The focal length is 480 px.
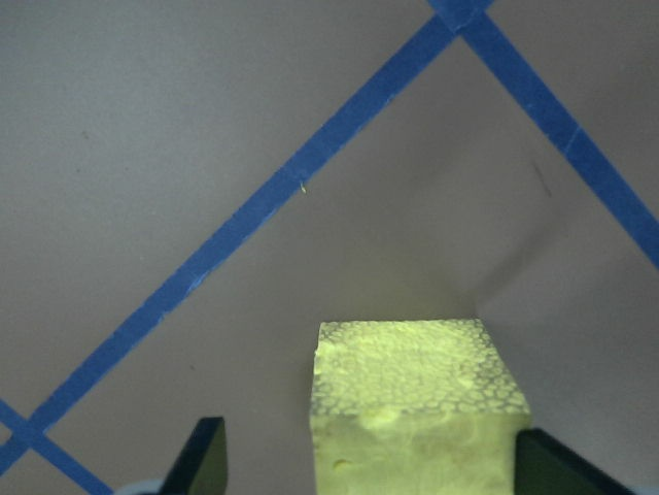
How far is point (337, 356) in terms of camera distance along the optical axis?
6.18 inches

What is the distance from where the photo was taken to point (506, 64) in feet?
0.50

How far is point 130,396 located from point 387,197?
13.2 cm

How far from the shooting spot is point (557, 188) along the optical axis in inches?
6.34

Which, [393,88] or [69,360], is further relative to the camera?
[69,360]

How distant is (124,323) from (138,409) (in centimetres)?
3.9

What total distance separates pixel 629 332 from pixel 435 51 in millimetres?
122

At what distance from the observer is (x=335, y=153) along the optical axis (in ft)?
0.53

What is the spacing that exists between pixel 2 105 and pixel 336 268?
130 millimetres

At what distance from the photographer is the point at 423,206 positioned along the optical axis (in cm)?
16.6

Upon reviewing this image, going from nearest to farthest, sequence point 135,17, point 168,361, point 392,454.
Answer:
point 392,454 → point 135,17 → point 168,361

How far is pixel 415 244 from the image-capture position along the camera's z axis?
170 mm

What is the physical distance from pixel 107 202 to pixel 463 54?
13.3 cm

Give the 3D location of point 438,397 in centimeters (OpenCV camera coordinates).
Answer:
(2.9, 4.2, 13.4)

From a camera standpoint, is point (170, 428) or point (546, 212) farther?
point (170, 428)

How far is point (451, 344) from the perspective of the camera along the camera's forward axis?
16.1 cm

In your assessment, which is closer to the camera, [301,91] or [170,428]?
[301,91]

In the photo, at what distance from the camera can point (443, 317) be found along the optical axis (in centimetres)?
17.6

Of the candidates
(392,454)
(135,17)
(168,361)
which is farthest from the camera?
(168,361)

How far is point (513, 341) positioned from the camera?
0.18 meters

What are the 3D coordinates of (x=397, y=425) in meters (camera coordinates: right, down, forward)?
(0.017, 0.048, 0.128)

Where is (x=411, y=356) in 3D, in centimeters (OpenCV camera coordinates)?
(2.5, 3.6, 15.5)

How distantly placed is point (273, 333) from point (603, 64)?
0.14 m
